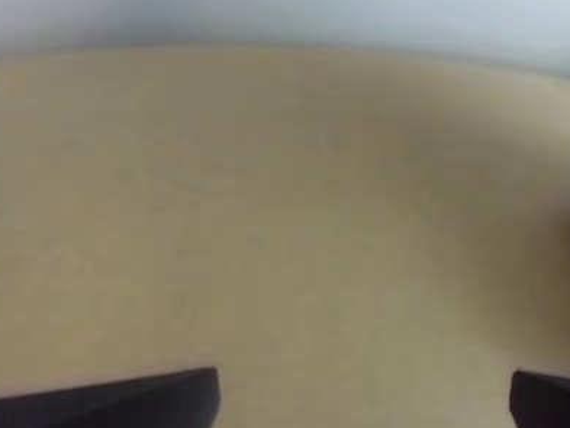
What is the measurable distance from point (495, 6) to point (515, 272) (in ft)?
1.10

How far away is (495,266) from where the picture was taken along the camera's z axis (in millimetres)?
275

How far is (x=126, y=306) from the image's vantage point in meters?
0.25

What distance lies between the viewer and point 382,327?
24.8 centimetres

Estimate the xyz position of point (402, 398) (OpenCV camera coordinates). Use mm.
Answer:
(55, 89, 224)

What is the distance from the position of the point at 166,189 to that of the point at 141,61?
0.470 ft

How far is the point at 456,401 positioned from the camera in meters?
0.22

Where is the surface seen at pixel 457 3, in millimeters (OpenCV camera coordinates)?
(172, -224, 469)

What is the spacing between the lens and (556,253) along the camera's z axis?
0.928 feet

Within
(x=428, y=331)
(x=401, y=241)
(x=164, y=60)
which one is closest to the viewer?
(x=428, y=331)

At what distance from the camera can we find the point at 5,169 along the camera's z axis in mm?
306

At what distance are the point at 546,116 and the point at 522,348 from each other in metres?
0.22

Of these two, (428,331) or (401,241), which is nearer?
(428,331)

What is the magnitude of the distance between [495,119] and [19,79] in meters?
0.39

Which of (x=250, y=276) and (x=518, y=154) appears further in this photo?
(x=518, y=154)

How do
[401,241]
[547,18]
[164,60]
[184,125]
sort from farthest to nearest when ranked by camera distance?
[547,18]
[164,60]
[184,125]
[401,241]

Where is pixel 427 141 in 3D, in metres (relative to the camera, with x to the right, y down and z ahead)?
(0.098, -0.052, 0.338)

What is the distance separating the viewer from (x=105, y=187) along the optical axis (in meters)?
0.30

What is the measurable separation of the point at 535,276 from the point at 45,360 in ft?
0.92

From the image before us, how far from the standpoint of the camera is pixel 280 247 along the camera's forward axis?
276 millimetres

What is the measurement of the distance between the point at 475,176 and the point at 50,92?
12.73 inches

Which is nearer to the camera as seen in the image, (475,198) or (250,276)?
(250,276)

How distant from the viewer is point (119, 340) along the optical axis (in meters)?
0.24
